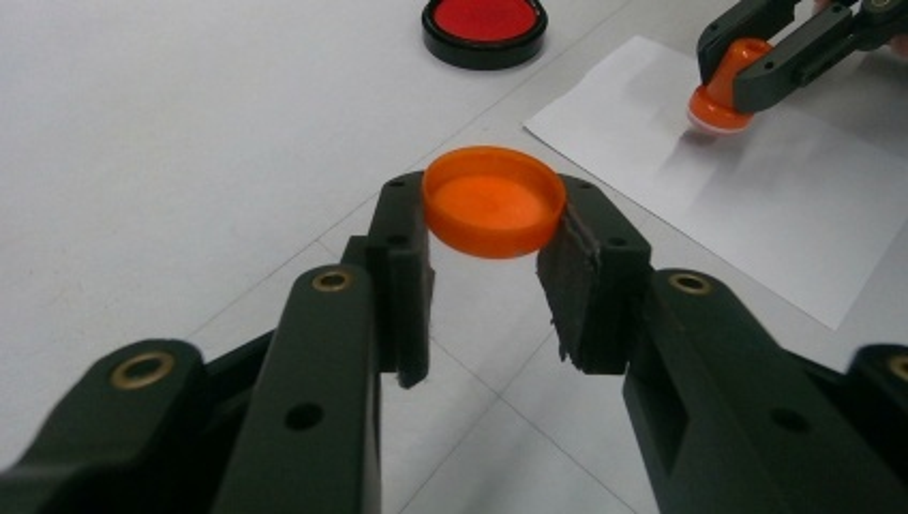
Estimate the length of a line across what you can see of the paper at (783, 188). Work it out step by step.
Physical span ≈ 15.1 cm
Endpoints: (596, 68), (884, 254)
Span in pixels = √((884 − 596)² + (254 − 68)²) = 343 px
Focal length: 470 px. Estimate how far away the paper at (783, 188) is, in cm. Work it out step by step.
Depth = focal length × physical span / span in pixels = 470 × 15.1 / 343 = 20.7 cm
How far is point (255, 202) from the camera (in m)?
0.19
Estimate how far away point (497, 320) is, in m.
0.16
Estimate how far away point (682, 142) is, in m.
0.21
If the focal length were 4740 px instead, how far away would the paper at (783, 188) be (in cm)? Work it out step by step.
Depth = focal length × physical span / span in pixels = 4740 × 15.1 / 343 = 208.7 cm
